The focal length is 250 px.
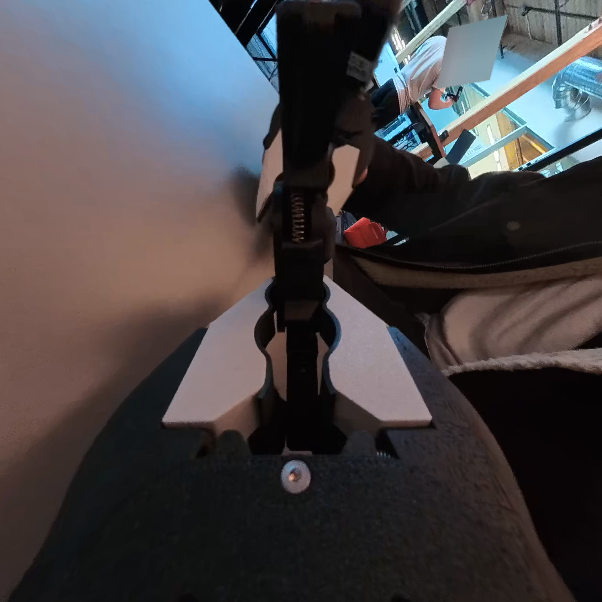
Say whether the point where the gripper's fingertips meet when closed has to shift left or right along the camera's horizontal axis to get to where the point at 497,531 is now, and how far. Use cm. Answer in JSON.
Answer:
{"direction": "right", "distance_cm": 3.6}

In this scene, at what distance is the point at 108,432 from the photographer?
6.1 centimetres

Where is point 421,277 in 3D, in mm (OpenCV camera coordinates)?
(193, -38, 406)

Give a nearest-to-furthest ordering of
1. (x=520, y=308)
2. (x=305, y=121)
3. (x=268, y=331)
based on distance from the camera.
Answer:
(x=305, y=121)
(x=268, y=331)
(x=520, y=308)

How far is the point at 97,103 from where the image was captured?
163mm

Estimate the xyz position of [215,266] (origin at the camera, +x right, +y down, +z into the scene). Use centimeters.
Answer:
(-6.3, -2.6, 18.6)

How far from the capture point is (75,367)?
10.7cm

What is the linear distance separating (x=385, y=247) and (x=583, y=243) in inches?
9.73

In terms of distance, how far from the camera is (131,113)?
0.180 meters

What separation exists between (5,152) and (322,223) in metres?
0.152

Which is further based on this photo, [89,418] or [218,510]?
[89,418]

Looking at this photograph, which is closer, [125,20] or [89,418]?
[89,418]

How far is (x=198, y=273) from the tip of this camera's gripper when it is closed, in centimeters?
7.3

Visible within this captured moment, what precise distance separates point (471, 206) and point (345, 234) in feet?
6.732

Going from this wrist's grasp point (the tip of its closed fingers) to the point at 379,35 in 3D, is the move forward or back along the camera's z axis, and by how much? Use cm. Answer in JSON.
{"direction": "forward", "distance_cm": 3.4}

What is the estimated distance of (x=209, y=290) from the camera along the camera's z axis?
0.572ft

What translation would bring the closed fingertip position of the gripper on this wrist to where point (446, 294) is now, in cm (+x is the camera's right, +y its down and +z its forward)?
(24.3, 0.4, 27.0)

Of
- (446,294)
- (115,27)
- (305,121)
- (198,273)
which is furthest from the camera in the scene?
(446,294)

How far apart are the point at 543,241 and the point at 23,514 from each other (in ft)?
1.637

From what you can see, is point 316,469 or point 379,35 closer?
point 316,469

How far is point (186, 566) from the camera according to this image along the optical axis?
0.129ft

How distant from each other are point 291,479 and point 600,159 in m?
0.529

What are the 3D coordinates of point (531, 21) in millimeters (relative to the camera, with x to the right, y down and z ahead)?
(3838, -4664, 4209)

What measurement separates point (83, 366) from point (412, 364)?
0.133m

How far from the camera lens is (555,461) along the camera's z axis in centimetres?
25.0

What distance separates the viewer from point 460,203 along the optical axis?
0.421m

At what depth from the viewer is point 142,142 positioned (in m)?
0.178
